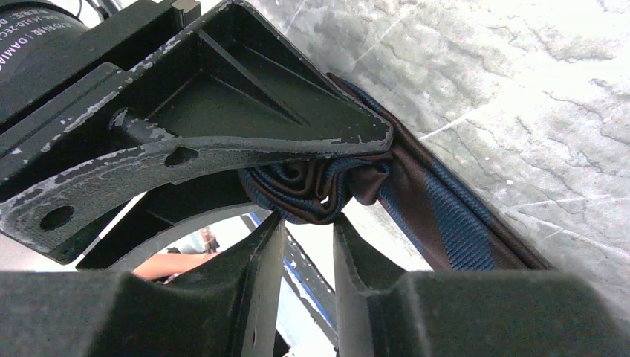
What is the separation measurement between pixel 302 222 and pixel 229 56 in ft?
0.239

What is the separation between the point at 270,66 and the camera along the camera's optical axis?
0.413 feet

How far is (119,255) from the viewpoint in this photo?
124 mm

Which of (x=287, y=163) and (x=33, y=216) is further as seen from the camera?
(x=287, y=163)

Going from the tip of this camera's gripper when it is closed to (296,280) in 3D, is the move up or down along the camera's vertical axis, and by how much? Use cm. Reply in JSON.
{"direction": "down", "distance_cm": 9.9}

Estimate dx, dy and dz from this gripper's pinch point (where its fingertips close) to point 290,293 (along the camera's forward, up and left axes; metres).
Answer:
(0.277, -0.135, 0.034)

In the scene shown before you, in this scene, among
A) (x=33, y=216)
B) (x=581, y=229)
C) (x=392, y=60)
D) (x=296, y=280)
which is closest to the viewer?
(x=33, y=216)

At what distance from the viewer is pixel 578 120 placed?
81 millimetres

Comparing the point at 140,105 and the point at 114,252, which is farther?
the point at 114,252

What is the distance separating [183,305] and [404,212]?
0.113m

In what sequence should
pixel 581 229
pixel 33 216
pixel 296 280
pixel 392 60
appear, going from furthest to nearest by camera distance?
pixel 296 280
pixel 392 60
pixel 581 229
pixel 33 216

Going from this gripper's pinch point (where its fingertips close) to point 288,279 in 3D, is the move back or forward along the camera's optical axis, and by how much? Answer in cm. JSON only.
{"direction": "forward", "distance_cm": 24.2}

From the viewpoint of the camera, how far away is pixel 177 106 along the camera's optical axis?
10.9 centimetres

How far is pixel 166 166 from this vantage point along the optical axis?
94 mm

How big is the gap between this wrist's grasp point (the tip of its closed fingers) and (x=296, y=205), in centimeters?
1.4

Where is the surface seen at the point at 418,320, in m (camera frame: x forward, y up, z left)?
(0.031, -0.014, -0.009)

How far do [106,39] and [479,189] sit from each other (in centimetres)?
13.4

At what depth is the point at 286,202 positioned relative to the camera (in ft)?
0.452

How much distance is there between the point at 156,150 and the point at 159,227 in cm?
5.9

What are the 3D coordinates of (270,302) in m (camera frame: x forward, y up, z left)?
(0.101, -0.039, 0.016)

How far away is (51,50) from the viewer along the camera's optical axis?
10.1 centimetres

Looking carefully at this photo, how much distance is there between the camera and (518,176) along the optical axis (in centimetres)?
10.2

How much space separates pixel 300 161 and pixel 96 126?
7.0 cm

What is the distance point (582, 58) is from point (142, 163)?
11.3 cm

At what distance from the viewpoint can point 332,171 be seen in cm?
13.4

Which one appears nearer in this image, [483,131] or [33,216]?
[33,216]

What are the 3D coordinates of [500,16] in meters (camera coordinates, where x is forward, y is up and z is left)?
(0.084, 0.042, -0.047)
